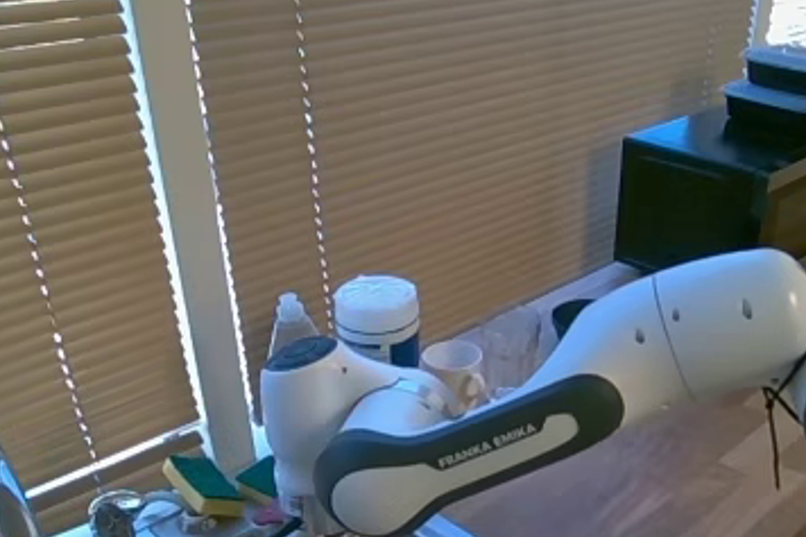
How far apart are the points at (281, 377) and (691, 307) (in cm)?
35.1
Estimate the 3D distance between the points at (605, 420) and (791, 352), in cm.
15.3
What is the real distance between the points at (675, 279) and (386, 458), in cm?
26.8
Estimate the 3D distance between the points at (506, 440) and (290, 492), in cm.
24.8
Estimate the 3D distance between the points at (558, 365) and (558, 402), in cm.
3.3
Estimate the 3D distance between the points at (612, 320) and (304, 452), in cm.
30.0
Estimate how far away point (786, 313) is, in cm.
68.0
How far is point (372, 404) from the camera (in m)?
0.787
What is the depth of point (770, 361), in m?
0.704
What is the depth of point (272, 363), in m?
0.813
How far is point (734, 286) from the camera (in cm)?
68.8
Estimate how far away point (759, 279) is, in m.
0.685
